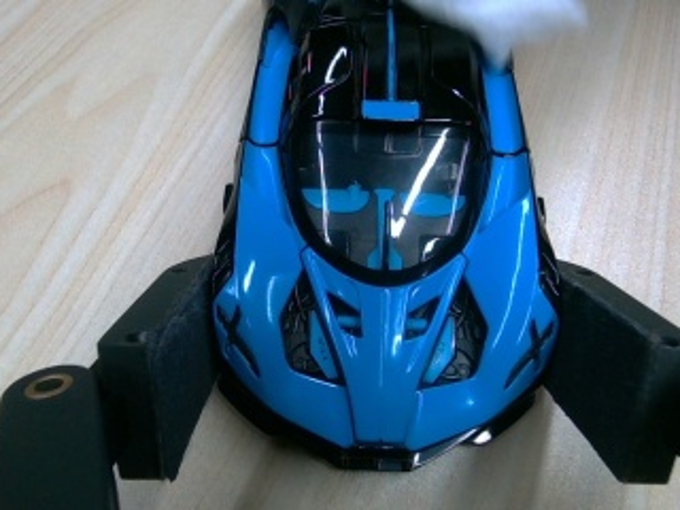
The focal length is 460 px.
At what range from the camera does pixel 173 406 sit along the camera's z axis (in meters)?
0.068

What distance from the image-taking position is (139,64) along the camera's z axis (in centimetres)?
14.3

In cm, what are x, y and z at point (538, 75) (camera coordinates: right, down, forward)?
(6.1, -5.5, 14.1)

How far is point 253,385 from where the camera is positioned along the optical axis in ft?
0.263

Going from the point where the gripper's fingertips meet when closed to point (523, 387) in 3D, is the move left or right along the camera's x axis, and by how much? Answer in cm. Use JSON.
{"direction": "right", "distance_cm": 2.4}

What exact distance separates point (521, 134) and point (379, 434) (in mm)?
62

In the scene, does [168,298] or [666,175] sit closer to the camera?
[168,298]

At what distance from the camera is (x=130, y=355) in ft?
0.199

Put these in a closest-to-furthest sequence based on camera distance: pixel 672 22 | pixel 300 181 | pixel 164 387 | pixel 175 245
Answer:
1. pixel 164 387
2. pixel 300 181
3. pixel 175 245
4. pixel 672 22

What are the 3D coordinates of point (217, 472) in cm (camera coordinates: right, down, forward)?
(-2.5, 4.5, 9.5)

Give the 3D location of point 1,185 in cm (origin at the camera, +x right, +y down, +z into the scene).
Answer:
(-9.3, -1.9, 12.4)

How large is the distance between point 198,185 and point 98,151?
3.2cm

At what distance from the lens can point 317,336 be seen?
0.261 ft

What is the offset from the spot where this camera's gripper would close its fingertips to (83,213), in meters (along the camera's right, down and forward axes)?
(-0.076, -0.019, 0.007)

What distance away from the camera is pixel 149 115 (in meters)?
0.134

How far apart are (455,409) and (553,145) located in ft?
0.287

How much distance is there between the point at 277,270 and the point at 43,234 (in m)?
0.076

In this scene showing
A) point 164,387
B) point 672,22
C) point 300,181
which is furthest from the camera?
point 672,22

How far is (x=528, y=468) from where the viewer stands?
96 millimetres

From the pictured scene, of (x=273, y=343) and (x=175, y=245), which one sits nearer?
(x=273, y=343)

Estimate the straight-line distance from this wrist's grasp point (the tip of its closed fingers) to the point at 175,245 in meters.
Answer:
0.051

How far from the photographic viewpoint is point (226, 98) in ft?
0.450

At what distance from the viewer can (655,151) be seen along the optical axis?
0.129 meters

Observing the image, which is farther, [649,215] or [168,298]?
[649,215]

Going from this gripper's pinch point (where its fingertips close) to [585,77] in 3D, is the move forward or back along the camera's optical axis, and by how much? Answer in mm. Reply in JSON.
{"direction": "forward", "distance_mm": 27}
